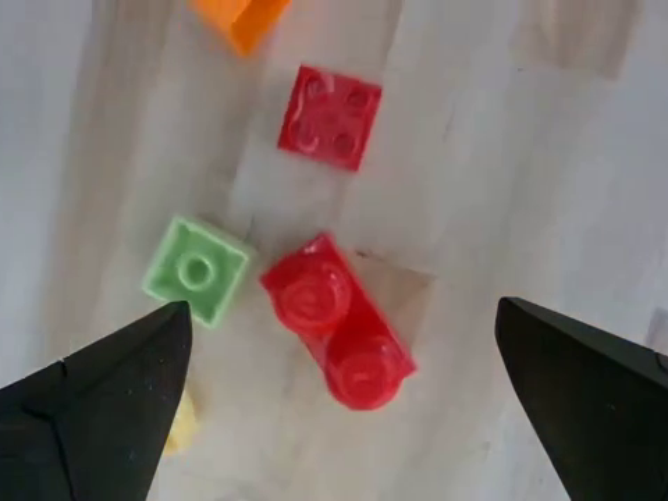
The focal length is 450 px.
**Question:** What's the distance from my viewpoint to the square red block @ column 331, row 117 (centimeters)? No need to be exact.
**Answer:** Approximately 16 centimeters.

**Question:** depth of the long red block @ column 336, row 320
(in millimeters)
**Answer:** It's 157 millimeters away.

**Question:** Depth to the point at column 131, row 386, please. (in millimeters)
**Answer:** Depth: 75 millimeters.

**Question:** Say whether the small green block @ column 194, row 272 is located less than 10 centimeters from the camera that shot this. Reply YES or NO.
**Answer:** NO

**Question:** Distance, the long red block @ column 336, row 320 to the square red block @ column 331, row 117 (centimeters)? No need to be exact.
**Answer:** Around 7 centimeters.

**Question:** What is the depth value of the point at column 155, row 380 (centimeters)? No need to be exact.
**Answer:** The depth is 8 centimeters.

